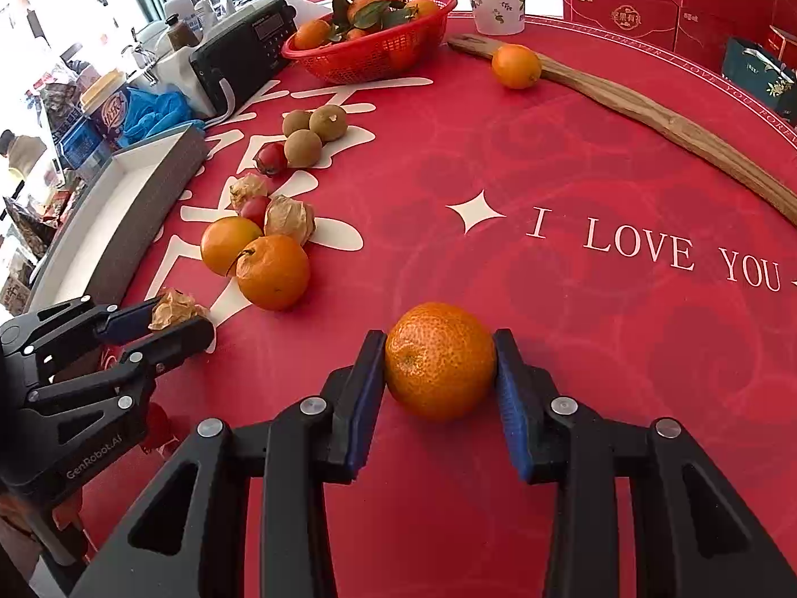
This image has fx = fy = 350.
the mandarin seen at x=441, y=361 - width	0.033 m
